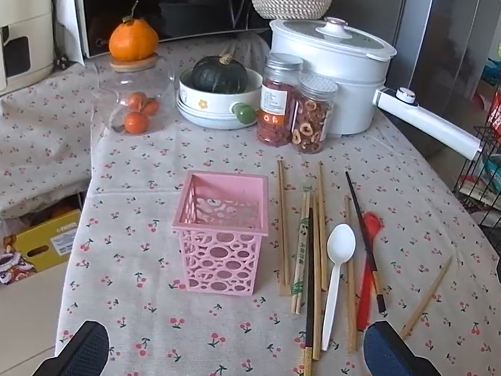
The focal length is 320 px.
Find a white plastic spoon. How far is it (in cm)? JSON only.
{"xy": [336, 268], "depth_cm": 33.6}
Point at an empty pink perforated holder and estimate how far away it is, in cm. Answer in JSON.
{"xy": [220, 232], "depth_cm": 25.0}
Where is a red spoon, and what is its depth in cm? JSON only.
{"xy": [367, 278], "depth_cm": 34.4}
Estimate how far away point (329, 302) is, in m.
0.313
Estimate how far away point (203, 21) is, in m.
0.578
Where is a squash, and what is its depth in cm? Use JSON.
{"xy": [219, 73], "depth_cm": 48.5}
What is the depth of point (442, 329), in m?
0.297
